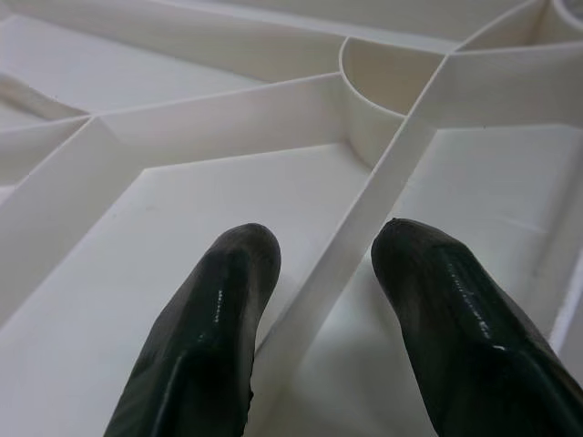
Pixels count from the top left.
The raised rib at [363, 228] — depth? Round it. Answer: 12 centimeters
Give me the range from the camera to the spot at pixel [196, 116]. Round it. Answer: 16 centimeters
If you measured from the camera, would the spot at pixel [453, 315] or the spot at pixel [493, 106] be closer? Answer: The spot at pixel [453, 315]
which is nearer, the spot at pixel [272, 120] or the spot at pixel [496, 157] Answer: The spot at pixel [496, 157]
Which sits further from the lens, the spot at pixel [328, 87] or the spot at pixel [89, 177]? Answer: The spot at pixel [89, 177]
